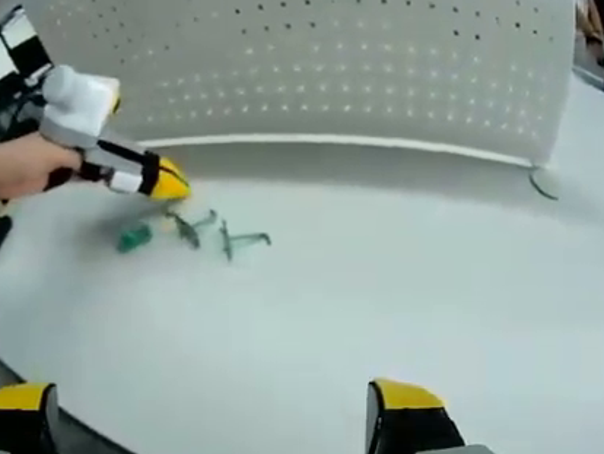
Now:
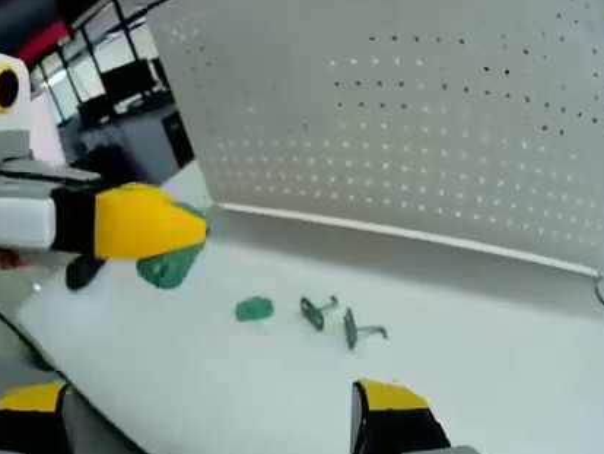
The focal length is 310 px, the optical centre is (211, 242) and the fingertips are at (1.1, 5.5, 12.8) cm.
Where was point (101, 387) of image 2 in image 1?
[14, 347]
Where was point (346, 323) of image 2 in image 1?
[221, 234]
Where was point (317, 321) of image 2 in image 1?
[193, 238]
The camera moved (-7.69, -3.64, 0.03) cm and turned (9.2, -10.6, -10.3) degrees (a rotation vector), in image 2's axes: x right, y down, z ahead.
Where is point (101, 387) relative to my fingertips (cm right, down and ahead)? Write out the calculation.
Match in image 1: (14, 347)
Lens distortion: too large to triangulate
Depth ≈ 32.4 cm
Right of the camera ≈ -13.1 cm
Down from the camera ≈ 17.3 cm
From the fingertips = (right, down, depth) − fingertips = (-13.1, 17.3, 32.4) − (1.1, 5.5, 12.8) = (-14.2, 11.8, 19.6) cm
If I closed now, would that point be between the fingertips? no
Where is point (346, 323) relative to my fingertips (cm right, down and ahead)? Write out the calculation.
Match in image 1: (221, 234)
Lens distortion: too large to triangulate
Depth ≈ 29.1 cm
Right of the camera ≈ 13.9 cm
Down from the camera ≈ 8.4 cm
From the fingertips = (right, down, depth) − fingertips = (13.9, 8.4, 29.1) − (1.1, 5.5, 12.8) = (12.8, 2.9, 16.3) cm
If I closed now, would that point be between the fingertips? no
